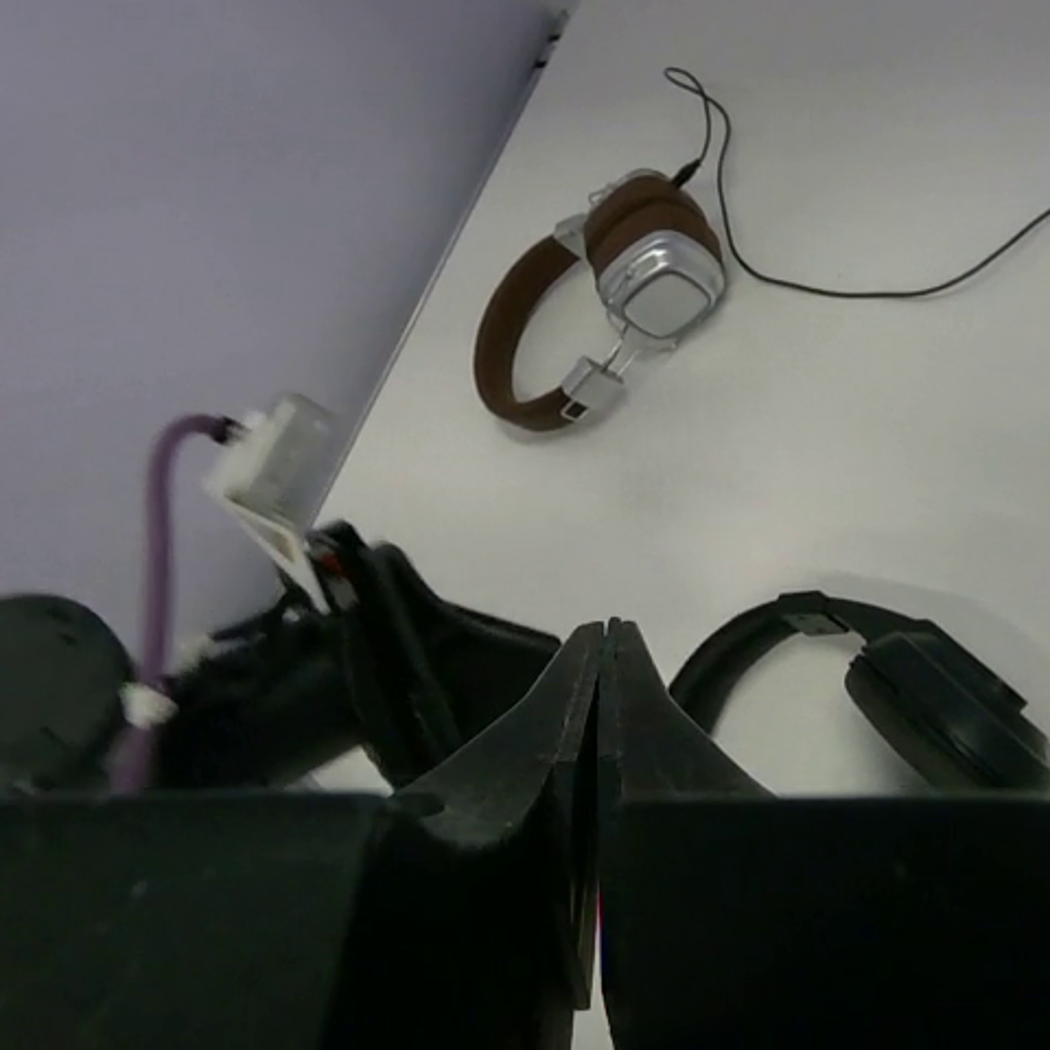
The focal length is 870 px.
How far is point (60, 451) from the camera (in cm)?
66.2
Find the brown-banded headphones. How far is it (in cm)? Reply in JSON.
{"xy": [646, 239], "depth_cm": 49.5}
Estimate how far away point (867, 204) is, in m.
0.496
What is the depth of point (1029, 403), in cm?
39.8
